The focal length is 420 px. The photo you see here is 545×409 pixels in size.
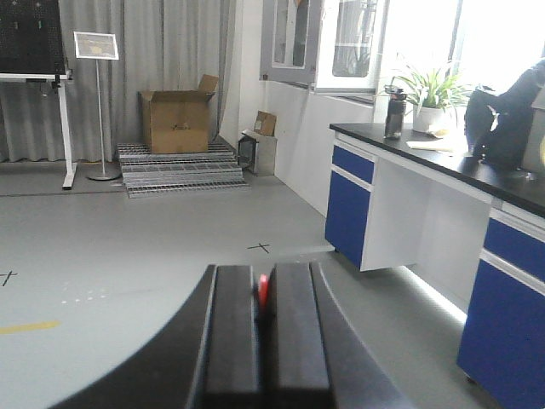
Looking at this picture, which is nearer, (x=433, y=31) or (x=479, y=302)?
(x=479, y=302)

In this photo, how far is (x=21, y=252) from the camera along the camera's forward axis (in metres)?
2.238

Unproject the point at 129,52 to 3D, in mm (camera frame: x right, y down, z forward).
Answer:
(-1182, -1173, 3745)

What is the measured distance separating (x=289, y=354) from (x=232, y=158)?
3.645 metres

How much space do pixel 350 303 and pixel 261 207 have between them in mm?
1244

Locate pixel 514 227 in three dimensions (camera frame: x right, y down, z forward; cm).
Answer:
(76.1, 12.7, 128.3)

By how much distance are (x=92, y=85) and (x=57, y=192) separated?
106.0cm

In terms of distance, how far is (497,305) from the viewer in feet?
4.488

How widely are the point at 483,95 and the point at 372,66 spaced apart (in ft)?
2.721

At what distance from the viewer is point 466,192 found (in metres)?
1.428

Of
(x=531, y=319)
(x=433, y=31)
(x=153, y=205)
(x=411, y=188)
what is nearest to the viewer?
(x=531, y=319)

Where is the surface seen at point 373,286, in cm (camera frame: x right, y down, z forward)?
(56.1, 51.5, 214.2)

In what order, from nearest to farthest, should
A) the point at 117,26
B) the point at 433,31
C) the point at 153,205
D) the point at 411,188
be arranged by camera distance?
the point at 411,188 → the point at 433,31 → the point at 153,205 → the point at 117,26

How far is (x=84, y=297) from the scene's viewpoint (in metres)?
1.889

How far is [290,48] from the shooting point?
3028mm

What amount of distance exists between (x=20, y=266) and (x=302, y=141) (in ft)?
6.793

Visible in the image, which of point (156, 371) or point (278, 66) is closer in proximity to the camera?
point (156, 371)

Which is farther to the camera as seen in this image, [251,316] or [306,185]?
[306,185]

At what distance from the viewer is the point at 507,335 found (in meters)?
1.341

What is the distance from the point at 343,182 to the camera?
7.298ft

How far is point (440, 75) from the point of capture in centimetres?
203.9

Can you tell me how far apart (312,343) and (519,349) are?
4.979 ft

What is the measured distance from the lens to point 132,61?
12.399 feet
